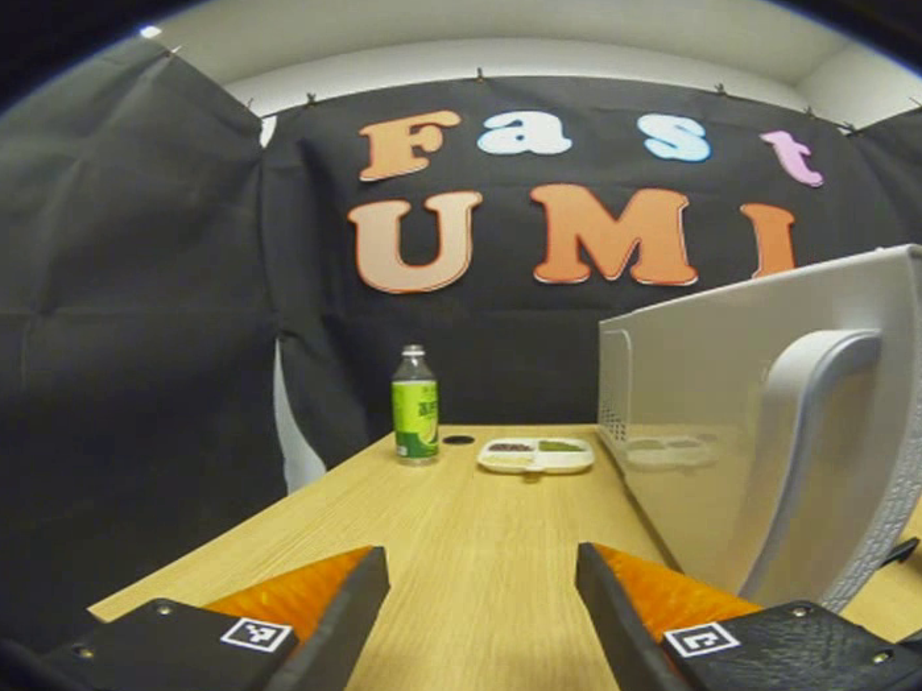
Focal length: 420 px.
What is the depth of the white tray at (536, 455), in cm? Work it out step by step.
Actual size: about 16.7 cm
Edge pixels: (478, 456), (594, 456)
Size in pixels = 594 - 478 = 116 px
Depth = focal length * actual size / size in pixels = 420 * 16.7 / 116 = 60.5 cm
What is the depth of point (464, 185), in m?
0.900
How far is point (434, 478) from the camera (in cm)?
54.9
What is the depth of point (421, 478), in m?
0.544
